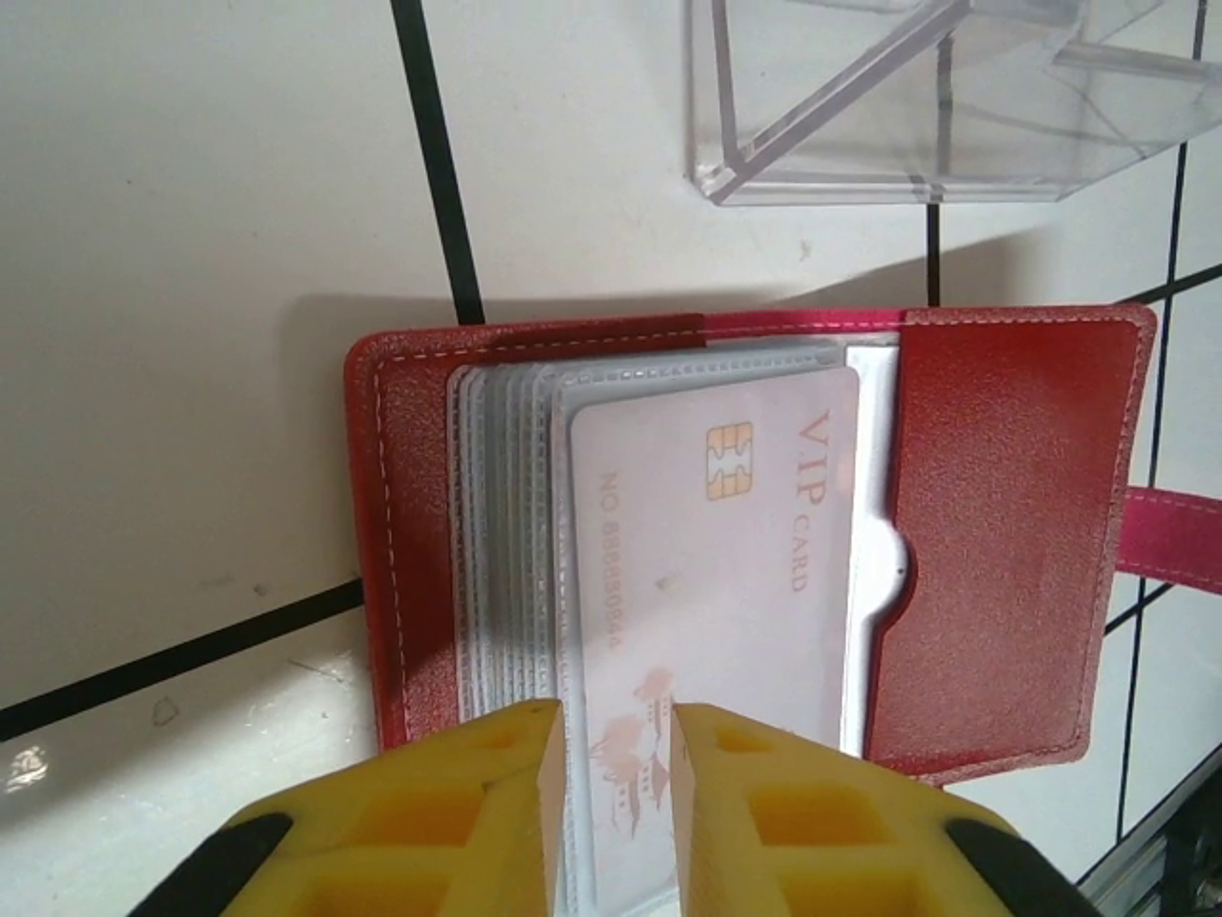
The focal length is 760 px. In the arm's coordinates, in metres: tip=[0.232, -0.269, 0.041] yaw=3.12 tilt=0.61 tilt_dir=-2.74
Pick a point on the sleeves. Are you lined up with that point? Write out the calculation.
Sleeves: pixel (501, 554)
Where the gripper would land, going straight down: (548, 676)
Offset right in the image ≈ -0.005 m
Offset up in the image ≈ 0.018 m
Image right, in the arm's axes = (cos(yaw), sin(yaw)) = (cos(3.12), sin(3.12)) = (-1.000, 0.022)
Image up, in the arm's axes = (-sin(yaw), cos(yaw)) = (-0.022, -1.000)
Move = offset right * image right + offset up * image up = -0.005 * (-1.000, 0.022) + 0.018 * (-0.022, -1.000) = (0.005, -0.018) m
Target = tip + move = (0.232, -0.269) + (0.005, -0.018) = (0.237, -0.287) m
Distance to move = sqrt(0.005^2 + (-0.018)^2) = 0.019 m
Lined up (within 0.02 m)? 0.019 < 0.02, so yes
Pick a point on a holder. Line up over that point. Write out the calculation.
Holder: pixel (1003, 535)
Where the gripper would land, going straight down: (548, 676)
Offset right in the image ≈ 0.103 m
Offset up in the image ≈ 0.005 m
Image right, in the arm's axes = (cos(yaw), sin(yaw)) = (cos(3.12), sin(3.12)) = (-1.000, 0.022)
Image up, in the arm's axes = (-sin(yaw), cos(yaw)) = (-0.022, -1.000)
Move = offset right * image right + offset up * image up = 0.103 * (-1.000, 0.022) + 0.005 * (-0.022, -1.000) = (-0.103, -0.003) m
Target = tip + move = (0.232, -0.269) + (-0.103, -0.003) = (0.129, -0.272) m
Distance to move = sqrt((-0.103)^2 + (-0.003)^2) = 0.103 m
Lined up before the move (within 0.02 m)? 0.103 >= 0.02, so no
